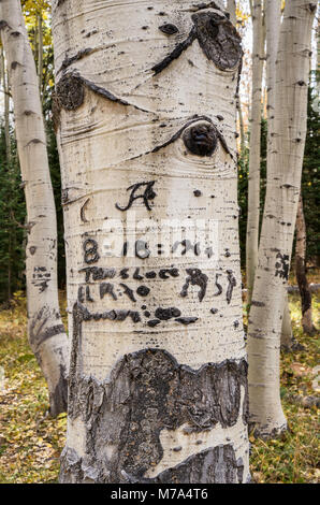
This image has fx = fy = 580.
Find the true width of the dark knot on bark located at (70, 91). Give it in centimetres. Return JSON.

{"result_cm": 5.1}

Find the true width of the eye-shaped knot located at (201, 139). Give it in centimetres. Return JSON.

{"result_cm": 6.0}

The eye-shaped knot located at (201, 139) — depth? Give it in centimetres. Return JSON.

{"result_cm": 101.8}

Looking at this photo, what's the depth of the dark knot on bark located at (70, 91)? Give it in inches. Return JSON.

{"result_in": 41.6}

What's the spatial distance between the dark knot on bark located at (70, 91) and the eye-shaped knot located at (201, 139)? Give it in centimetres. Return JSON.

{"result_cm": 25.8}

